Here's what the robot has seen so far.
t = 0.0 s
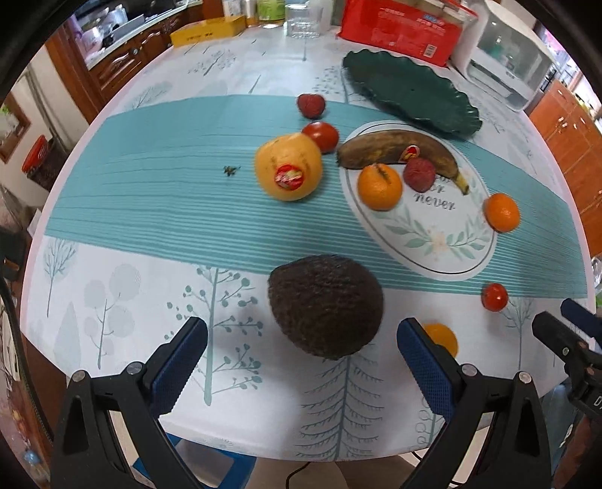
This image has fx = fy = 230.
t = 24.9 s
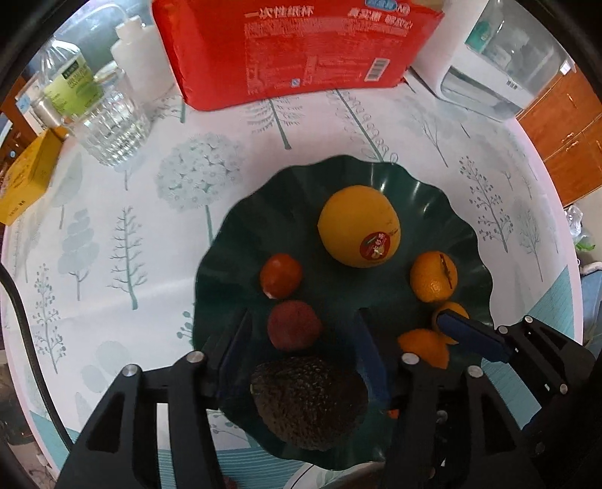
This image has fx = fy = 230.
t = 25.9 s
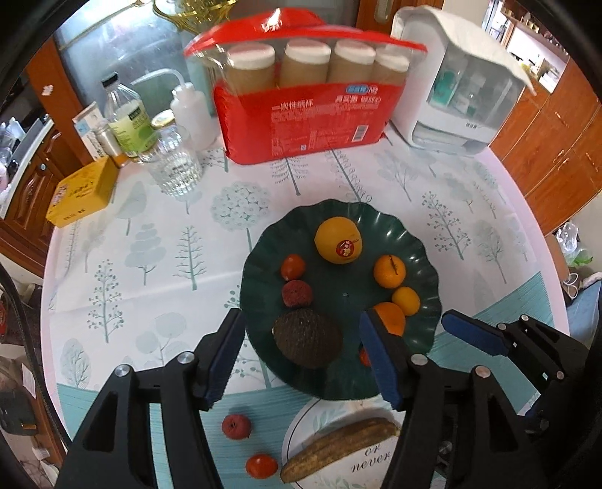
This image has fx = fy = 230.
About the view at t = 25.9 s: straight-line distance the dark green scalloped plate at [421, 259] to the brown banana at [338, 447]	10 in
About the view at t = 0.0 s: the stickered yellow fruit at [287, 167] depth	6 in
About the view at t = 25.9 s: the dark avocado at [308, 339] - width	3 in
